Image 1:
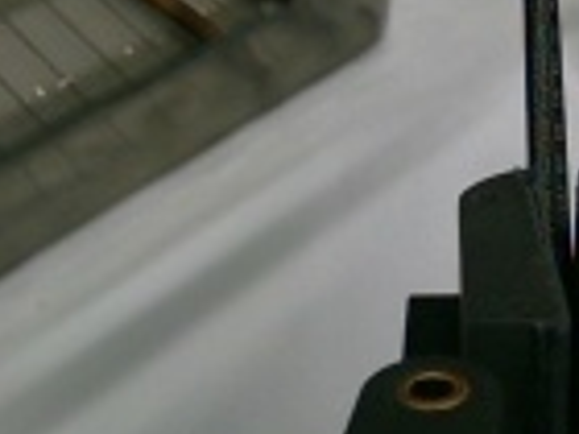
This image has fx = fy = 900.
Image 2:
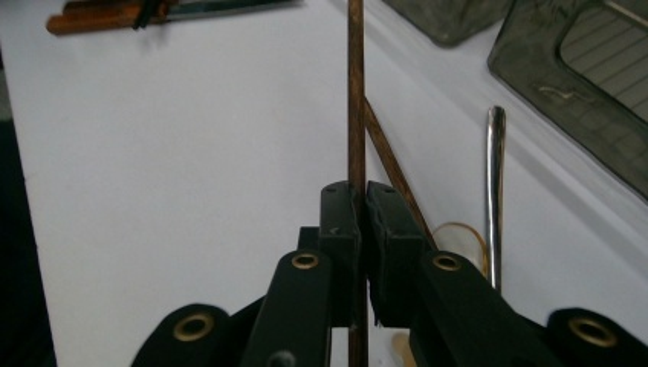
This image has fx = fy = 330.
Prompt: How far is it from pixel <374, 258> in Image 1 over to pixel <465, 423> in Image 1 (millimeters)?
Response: 124

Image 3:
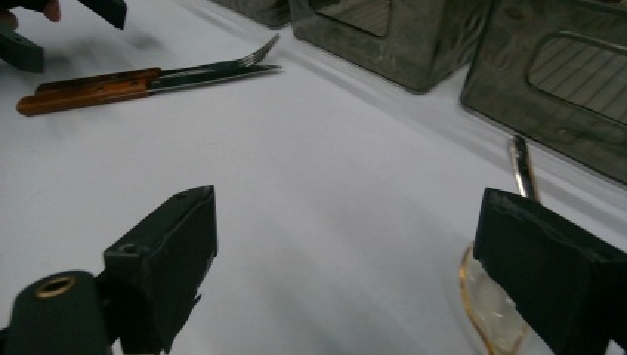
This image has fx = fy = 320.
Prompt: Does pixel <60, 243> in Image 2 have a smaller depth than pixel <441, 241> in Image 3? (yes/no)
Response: No

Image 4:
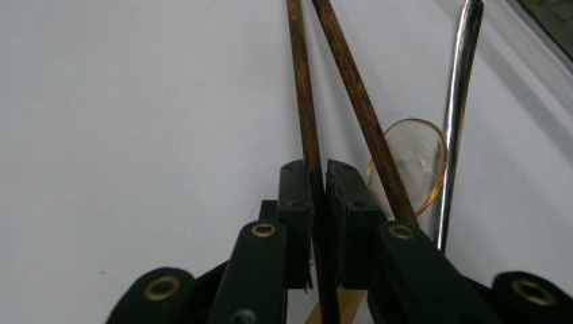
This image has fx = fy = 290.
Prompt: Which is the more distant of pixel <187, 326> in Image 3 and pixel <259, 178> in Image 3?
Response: pixel <259, 178> in Image 3

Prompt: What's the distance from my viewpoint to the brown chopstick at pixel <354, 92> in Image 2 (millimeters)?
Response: 118

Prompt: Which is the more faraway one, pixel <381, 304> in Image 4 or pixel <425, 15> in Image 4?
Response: pixel <425, 15> in Image 4

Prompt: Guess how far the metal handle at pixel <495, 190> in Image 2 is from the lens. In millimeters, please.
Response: 164

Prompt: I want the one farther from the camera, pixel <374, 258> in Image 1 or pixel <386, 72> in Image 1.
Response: pixel <386, 72> in Image 1

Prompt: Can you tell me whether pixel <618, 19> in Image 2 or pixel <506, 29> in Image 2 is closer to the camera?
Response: pixel <618, 19> in Image 2

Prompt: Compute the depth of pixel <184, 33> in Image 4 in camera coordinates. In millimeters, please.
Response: 140

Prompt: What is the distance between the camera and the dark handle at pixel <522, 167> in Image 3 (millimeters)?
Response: 181

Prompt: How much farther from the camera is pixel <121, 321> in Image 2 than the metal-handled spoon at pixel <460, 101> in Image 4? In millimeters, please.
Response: 27

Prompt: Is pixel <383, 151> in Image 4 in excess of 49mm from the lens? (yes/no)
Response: Yes

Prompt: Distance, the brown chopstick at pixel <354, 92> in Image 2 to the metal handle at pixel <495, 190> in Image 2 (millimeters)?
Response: 94

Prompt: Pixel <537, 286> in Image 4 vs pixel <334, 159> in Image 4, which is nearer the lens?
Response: pixel <537, 286> in Image 4

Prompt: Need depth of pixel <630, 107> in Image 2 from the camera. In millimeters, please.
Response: 139

